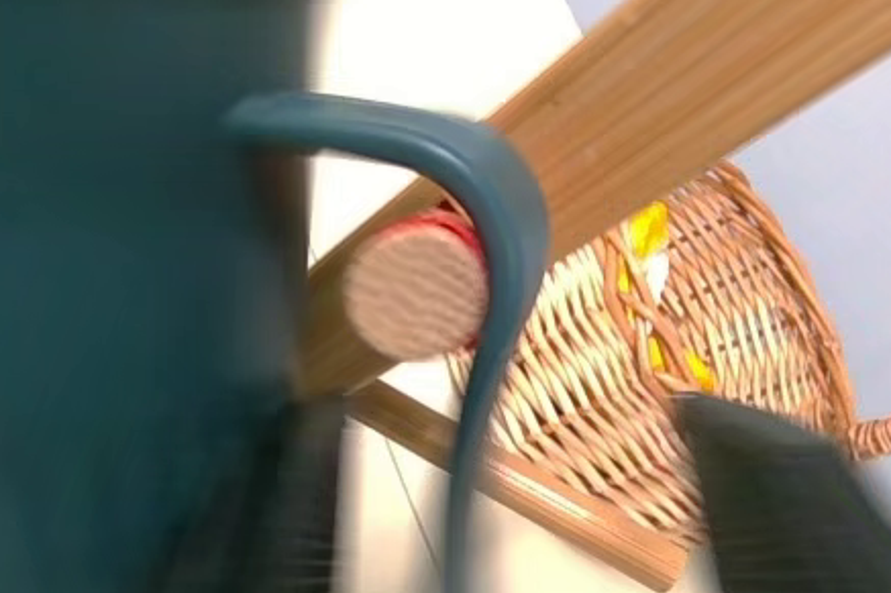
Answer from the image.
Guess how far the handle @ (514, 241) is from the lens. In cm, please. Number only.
7.9

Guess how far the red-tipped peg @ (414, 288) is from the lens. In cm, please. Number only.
8.6

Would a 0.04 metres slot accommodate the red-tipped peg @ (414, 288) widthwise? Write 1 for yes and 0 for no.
1

